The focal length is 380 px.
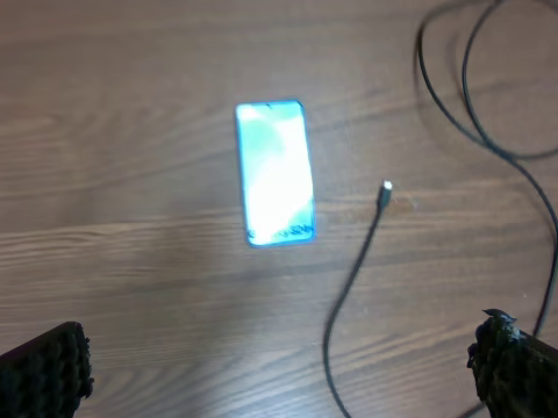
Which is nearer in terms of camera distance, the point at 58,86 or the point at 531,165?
the point at 58,86

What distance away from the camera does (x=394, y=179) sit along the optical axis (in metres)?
0.442

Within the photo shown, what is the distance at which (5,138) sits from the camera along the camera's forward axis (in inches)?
15.61

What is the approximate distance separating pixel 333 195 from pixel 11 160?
13.89 inches

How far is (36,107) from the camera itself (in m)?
0.402

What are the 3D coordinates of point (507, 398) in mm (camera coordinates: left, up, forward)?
(-48, -40, 80)

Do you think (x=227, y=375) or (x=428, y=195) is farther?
(x=428, y=195)

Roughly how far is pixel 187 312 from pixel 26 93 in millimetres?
296

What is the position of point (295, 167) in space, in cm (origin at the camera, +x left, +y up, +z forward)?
(-1.8, 4.6, 42.2)

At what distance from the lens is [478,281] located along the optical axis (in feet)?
1.470

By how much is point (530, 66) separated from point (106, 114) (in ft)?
1.662

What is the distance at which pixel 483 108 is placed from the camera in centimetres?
45.7

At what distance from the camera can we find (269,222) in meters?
0.420

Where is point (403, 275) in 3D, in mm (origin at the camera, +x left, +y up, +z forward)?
(-144, -77, 438)

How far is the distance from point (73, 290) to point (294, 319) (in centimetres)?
24.1

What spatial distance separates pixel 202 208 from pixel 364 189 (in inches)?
7.27

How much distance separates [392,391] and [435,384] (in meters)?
0.052

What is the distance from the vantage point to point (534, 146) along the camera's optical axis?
0.463 metres

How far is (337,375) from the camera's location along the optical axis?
0.425m

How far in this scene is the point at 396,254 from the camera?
438mm

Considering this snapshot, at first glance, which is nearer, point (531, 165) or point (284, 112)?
point (284, 112)
